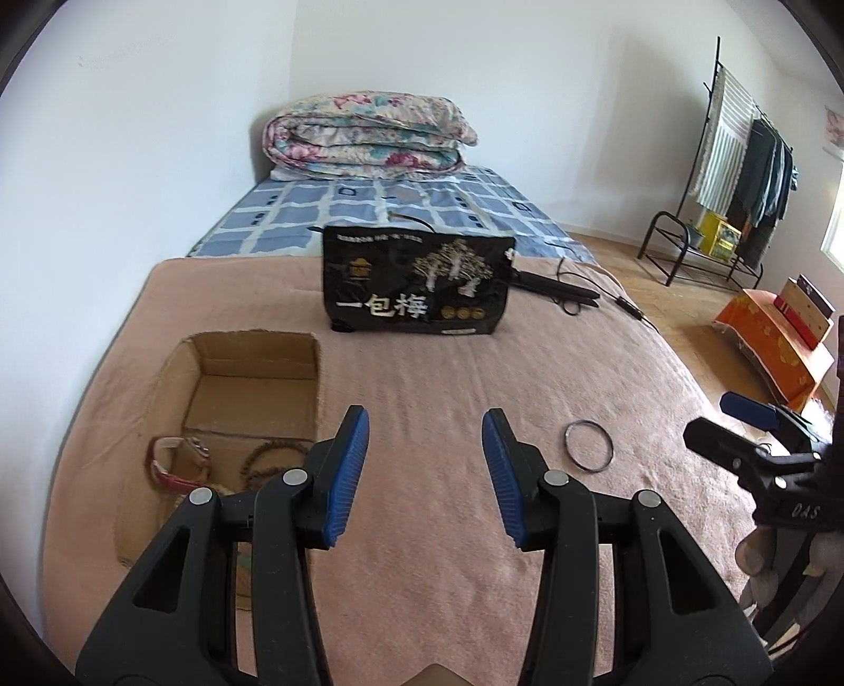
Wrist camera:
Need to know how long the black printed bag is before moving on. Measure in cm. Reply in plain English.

23.5cm end to end.

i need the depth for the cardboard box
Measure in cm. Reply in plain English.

Maybe 32.1cm.

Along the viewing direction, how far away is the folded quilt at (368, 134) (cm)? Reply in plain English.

About 95.3cm.

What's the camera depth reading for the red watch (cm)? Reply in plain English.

I'd estimate 22.8cm.

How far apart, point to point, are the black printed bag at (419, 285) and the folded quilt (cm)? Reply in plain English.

It's about 84.5cm.

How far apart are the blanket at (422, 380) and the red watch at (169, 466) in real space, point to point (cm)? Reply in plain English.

I'd say 30.2cm.

